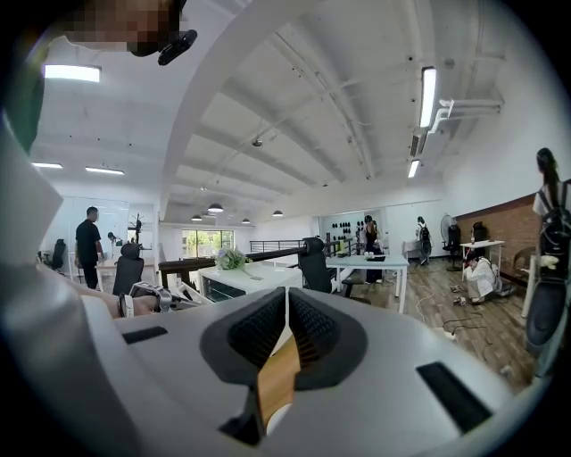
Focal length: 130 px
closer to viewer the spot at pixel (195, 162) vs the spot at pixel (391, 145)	the spot at pixel (391, 145)
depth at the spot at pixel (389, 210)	16.0 ft
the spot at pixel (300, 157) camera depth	14.4 ft
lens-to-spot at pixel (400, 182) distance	14.7 ft
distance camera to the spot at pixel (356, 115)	7.2 ft
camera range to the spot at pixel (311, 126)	9.3 ft
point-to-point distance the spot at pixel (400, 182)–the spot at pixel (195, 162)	25.9 ft
